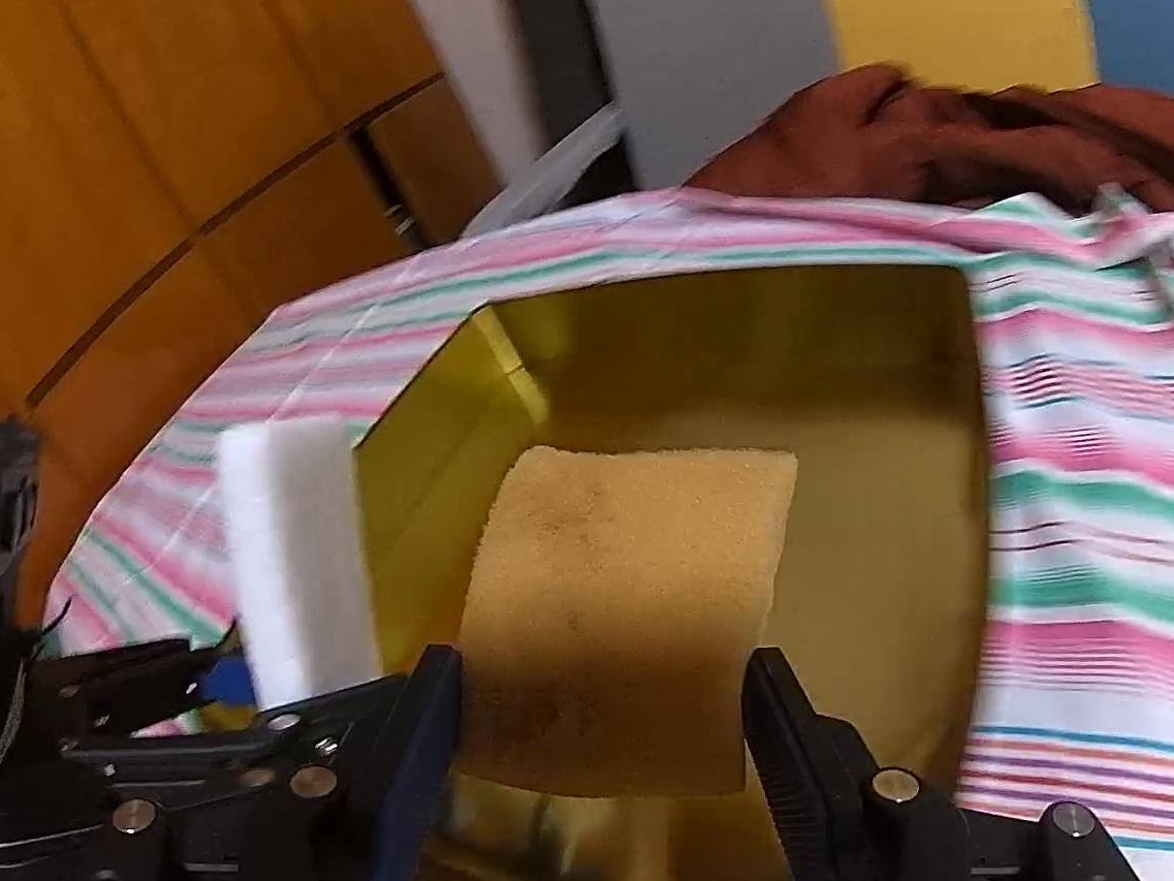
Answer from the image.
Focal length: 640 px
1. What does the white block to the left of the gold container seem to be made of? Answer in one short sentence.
It seems to be made of white foam or sponge.
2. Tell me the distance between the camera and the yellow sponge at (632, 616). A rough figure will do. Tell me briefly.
Estimated at 11 centimetres.
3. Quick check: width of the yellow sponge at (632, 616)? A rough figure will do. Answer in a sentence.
My estimate is 6 centimetres.
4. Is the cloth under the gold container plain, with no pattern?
No, it's striped.
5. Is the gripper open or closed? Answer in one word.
Open
